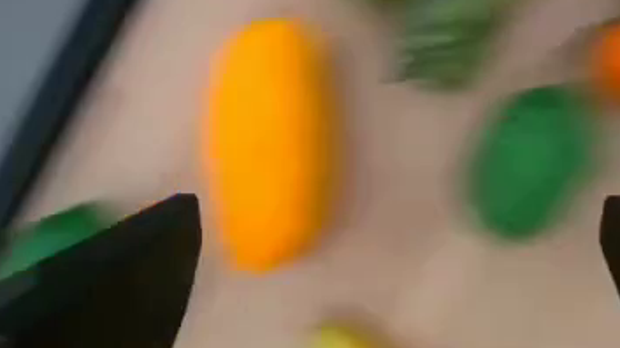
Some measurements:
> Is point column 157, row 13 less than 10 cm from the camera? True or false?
false
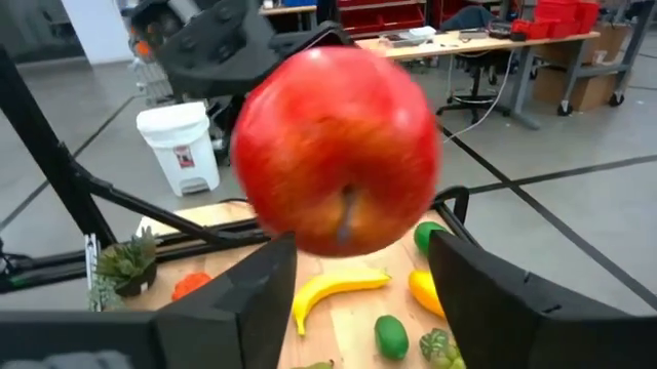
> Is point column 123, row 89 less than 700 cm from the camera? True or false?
true
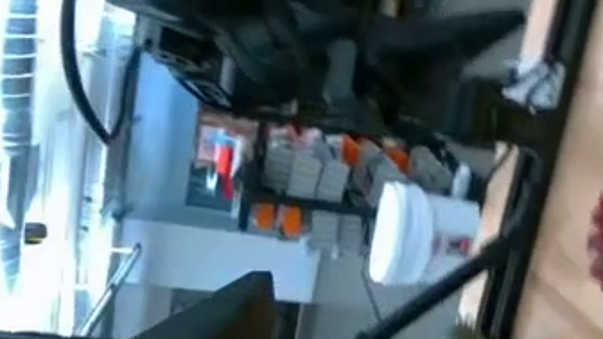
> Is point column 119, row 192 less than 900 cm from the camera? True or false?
true
